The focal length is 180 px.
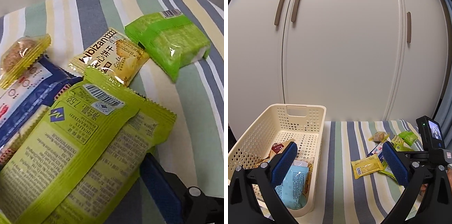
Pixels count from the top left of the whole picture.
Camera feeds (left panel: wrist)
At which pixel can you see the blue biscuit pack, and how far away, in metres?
(17, 102), 0.125 metres

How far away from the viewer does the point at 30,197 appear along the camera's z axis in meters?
0.083

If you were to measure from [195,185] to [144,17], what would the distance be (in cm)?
15.4

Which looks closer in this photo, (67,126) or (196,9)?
(67,126)

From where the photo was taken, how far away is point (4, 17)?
0.190 metres

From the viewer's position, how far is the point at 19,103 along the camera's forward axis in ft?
0.408

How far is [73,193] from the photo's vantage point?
0.086 metres

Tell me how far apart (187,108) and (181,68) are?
1.63 inches

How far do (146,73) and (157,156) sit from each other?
0.074m

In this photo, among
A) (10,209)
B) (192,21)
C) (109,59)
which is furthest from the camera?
(192,21)

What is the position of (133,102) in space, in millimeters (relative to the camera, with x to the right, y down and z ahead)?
(15, -6, 121)

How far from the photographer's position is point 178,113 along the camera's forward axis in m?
0.146

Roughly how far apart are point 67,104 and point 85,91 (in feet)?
0.055

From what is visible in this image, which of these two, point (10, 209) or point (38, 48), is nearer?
point (10, 209)

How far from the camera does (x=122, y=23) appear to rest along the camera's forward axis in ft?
0.604

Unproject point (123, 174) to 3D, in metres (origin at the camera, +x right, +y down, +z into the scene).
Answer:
(0.008, 0.036, 0.097)

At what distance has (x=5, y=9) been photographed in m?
0.188

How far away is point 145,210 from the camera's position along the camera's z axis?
0.118 meters
